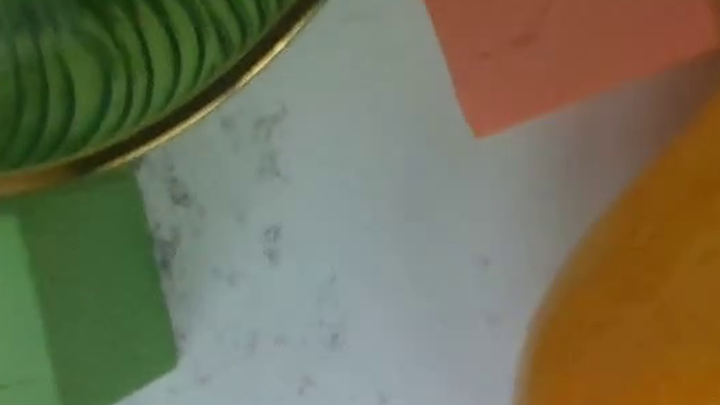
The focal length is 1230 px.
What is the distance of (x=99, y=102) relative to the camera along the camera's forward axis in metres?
0.193

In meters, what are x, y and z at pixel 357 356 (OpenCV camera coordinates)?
(0.000, 0.026, 0.211)

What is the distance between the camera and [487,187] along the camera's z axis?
0.645 ft

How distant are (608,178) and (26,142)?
89 millimetres

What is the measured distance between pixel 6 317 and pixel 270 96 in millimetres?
54

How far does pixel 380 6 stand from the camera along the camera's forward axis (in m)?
0.198

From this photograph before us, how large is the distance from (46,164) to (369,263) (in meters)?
0.054

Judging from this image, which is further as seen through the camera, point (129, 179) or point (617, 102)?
point (129, 179)

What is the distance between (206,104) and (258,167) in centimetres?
4.4

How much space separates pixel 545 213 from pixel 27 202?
8.0cm

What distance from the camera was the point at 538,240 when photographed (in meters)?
0.195

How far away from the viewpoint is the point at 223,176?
21.3cm

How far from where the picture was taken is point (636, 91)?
0.609ft

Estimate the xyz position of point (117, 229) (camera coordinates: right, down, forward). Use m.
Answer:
(-0.040, 0.005, 0.213)

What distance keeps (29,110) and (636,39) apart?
0.101 meters

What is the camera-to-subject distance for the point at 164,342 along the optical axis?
0.220 m

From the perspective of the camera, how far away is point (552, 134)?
0.628 feet

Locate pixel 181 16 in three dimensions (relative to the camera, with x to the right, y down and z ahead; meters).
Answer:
(-0.027, -0.029, 0.195)

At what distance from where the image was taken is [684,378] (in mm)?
136
